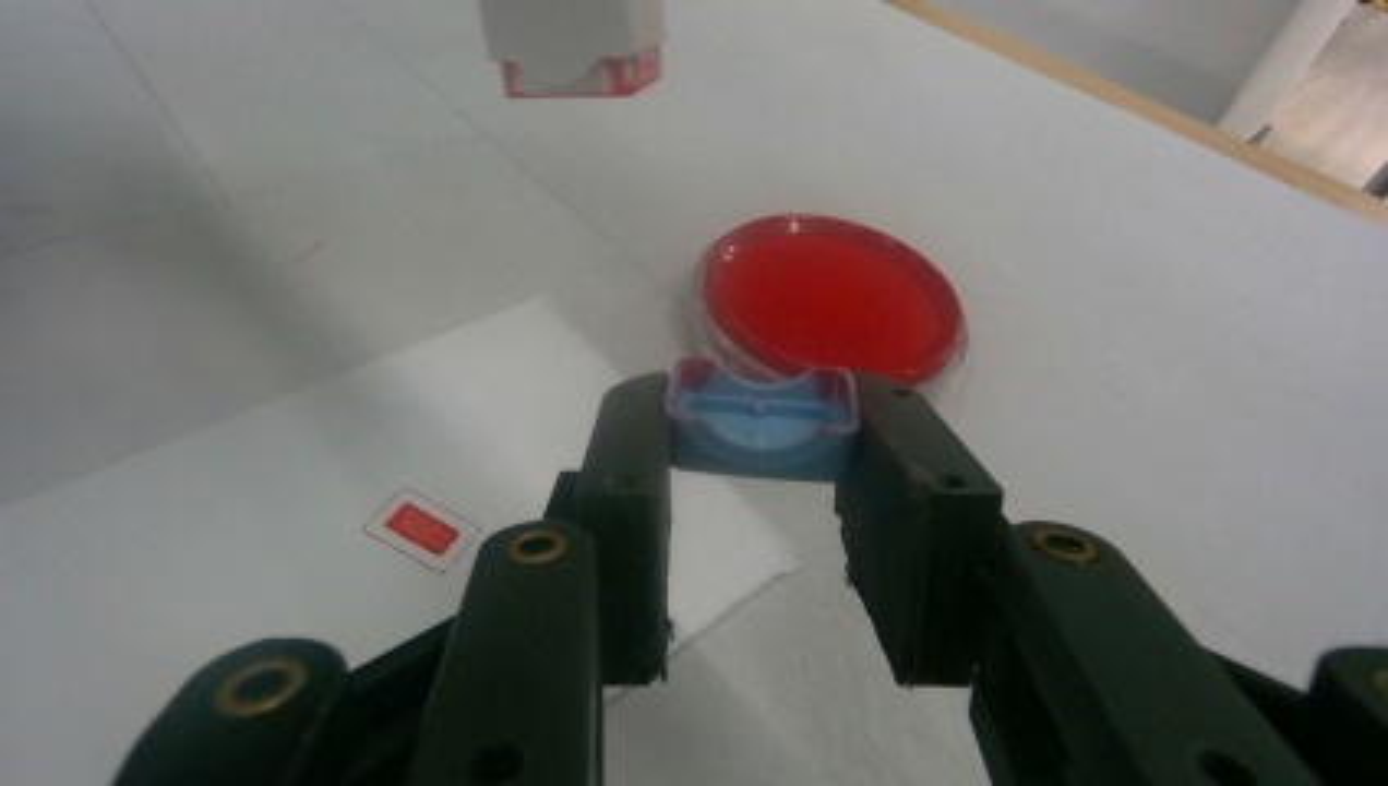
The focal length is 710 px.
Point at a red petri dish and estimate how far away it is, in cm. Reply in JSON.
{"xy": [823, 296], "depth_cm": 20.6}
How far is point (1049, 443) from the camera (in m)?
0.193
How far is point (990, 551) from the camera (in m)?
0.071
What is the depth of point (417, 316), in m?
0.198
